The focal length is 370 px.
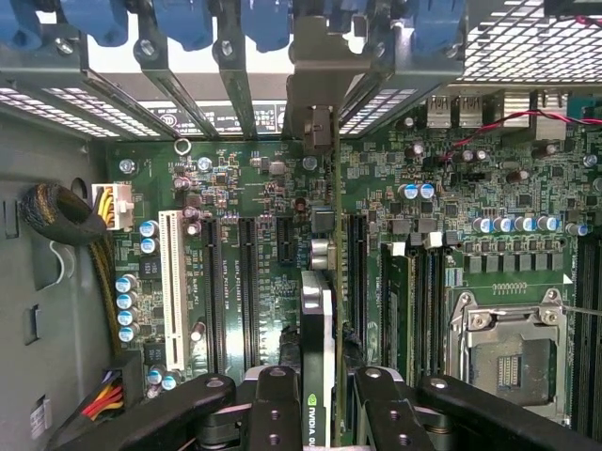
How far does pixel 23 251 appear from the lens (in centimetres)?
14.2

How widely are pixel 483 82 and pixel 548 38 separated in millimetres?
51

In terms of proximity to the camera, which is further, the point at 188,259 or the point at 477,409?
the point at 188,259

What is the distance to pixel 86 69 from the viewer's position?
96mm

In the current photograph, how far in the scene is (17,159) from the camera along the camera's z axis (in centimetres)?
14.0

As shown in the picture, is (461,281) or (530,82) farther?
(461,281)

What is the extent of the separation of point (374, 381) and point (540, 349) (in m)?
0.18

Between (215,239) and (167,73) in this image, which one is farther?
(215,239)

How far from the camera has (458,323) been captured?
220mm

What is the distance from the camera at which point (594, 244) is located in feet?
0.73

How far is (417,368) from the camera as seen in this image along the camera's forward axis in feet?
0.72

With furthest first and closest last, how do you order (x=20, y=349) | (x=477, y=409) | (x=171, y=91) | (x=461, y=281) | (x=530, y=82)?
1. (x=461, y=281)
2. (x=530, y=82)
3. (x=20, y=349)
4. (x=171, y=91)
5. (x=477, y=409)

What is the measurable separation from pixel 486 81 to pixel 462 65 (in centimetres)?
9.1

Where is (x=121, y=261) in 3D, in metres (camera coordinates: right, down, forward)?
(-0.098, 0.018, 0.203)

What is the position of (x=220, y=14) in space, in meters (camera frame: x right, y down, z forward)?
(-0.020, -0.054, 0.092)

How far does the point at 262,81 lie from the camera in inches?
4.38

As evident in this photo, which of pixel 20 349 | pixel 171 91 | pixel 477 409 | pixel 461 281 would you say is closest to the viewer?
pixel 477 409

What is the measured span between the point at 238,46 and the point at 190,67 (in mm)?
14

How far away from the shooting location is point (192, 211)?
0.20 m

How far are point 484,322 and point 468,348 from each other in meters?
0.02

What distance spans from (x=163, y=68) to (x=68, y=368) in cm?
14.7

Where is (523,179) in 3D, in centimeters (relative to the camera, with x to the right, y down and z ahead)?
(12.8, -2.9, 21.1)

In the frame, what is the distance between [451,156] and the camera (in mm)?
212
